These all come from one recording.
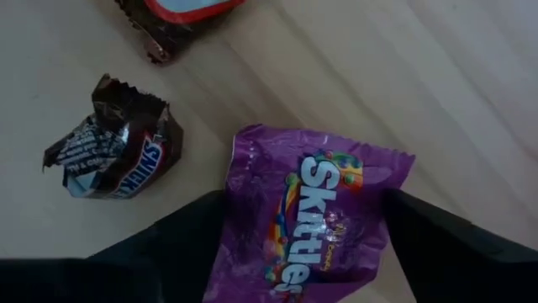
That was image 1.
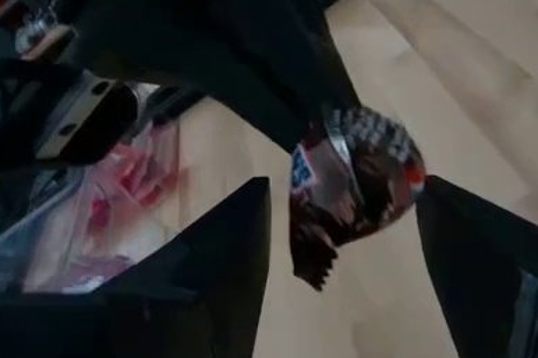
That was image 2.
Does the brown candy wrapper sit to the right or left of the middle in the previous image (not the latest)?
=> left
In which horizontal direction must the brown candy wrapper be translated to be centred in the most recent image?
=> left
